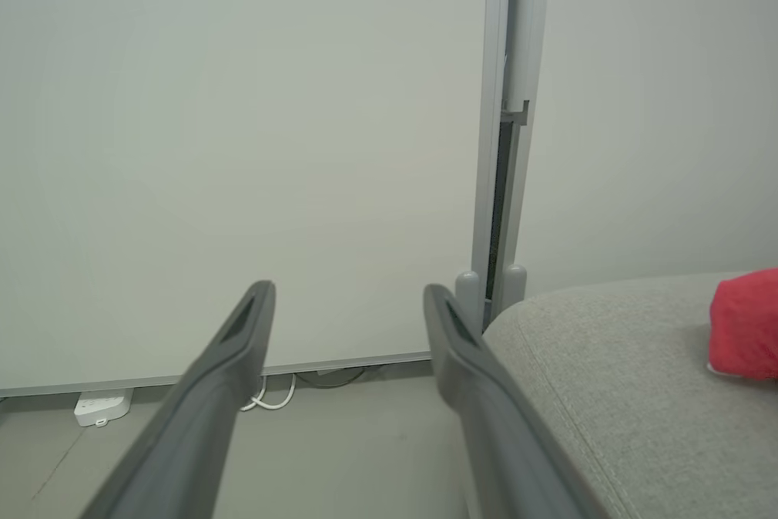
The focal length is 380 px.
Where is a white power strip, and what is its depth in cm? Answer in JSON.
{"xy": [104, 406], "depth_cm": 71.6}
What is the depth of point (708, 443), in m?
0.197
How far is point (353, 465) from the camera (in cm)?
60.0
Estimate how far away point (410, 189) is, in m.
0.563
